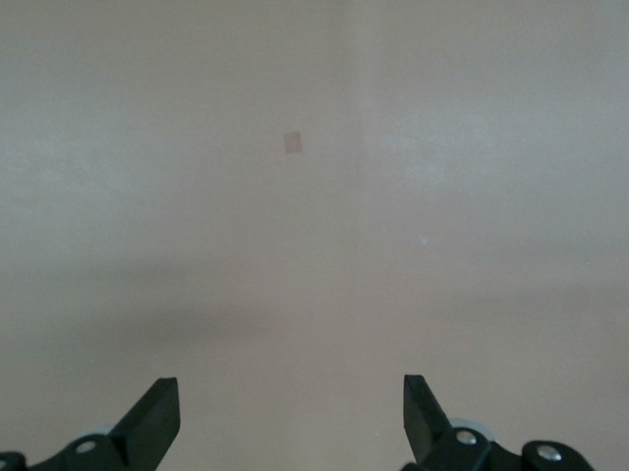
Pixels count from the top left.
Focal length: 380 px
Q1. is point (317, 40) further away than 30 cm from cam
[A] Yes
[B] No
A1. A

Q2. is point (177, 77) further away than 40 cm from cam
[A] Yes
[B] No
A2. A

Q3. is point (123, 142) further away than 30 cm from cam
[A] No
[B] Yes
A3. B

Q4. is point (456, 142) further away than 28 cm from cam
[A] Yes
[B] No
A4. A

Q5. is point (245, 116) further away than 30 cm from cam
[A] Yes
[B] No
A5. A

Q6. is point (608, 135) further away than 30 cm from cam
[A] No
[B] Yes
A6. B

